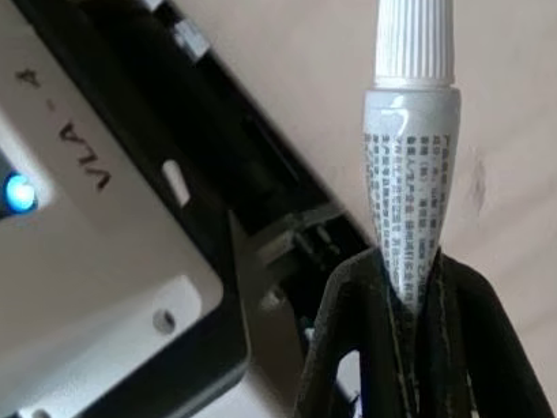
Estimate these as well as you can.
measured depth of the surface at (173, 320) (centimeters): 39.9
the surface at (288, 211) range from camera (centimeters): 51.0
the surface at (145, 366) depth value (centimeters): 41.0
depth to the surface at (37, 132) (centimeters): 37.1
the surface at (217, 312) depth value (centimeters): 39.6
